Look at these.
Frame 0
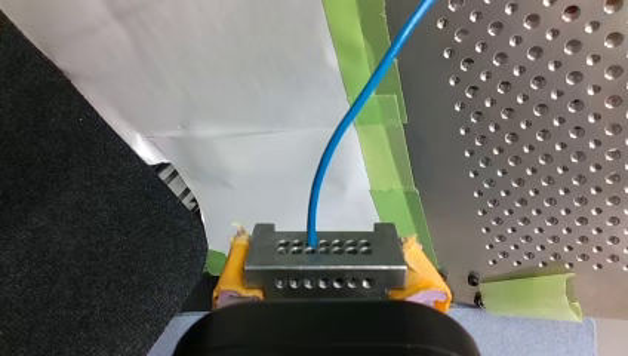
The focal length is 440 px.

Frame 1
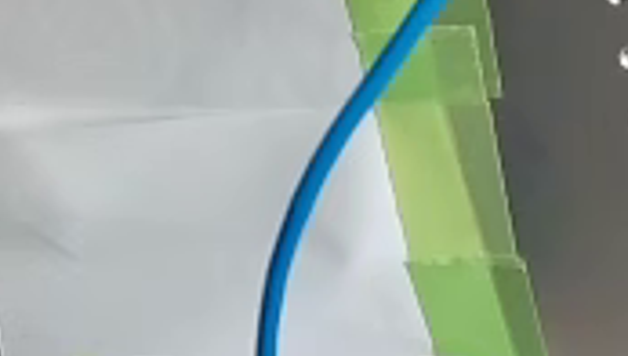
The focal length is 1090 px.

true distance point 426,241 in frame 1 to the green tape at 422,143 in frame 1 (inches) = 1.7
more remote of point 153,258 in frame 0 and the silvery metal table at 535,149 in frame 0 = point 153,258 in frame 0
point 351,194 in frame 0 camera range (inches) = 16.3
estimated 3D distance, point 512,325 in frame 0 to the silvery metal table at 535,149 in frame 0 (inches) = 8.6
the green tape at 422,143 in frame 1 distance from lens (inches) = 14.4
